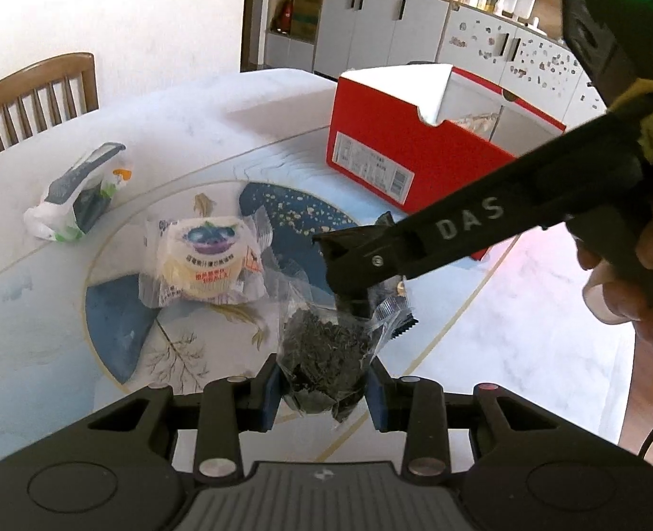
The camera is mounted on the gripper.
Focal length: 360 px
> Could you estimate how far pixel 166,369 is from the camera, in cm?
20
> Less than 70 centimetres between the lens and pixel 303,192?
yes
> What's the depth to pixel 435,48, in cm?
175
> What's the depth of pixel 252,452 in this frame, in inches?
7
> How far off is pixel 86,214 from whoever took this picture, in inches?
11
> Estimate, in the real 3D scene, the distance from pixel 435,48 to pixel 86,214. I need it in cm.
211
